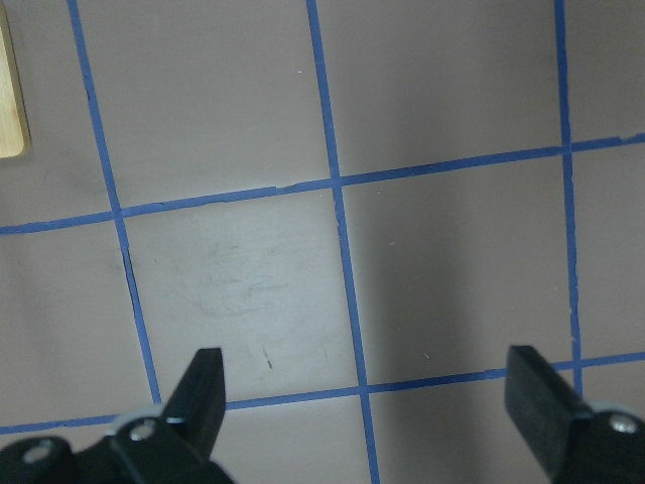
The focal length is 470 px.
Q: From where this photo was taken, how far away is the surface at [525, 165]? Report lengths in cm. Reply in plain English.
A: The distance between the camera and the surface at [525, 165] comes out to 49.3 centimetres.
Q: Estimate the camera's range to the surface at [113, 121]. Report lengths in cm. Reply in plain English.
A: From where the picture was taken, the surface at [113, 121] is about 49.8 centimetres away.
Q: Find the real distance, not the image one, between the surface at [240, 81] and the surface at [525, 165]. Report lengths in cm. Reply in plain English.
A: The straight-line distance between the surface at [240, 81] and the surface at [525, 165] is 31.0 centimetres.
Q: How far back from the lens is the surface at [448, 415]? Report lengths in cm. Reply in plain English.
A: The surface at [448, 415] has a depth from the camera of 54.5 centimetres.
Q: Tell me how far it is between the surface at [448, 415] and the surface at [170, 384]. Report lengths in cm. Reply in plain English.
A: Going straight from the surface at [448, 415] to the surface at [170, 384] covers 32.6 centimetres.
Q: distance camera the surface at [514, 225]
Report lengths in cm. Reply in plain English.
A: The camera is separated from the surface at [514, 225] by 50.4 centimetres.
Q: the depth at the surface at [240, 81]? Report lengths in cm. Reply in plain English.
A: Relative to the camera, the surface at [240, 81] sits at a depth of 48.7 centimetres.
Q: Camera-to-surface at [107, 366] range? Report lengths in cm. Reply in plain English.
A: The z-distance from the camera to the surface at [107, 366] is 54.7 centimetres.
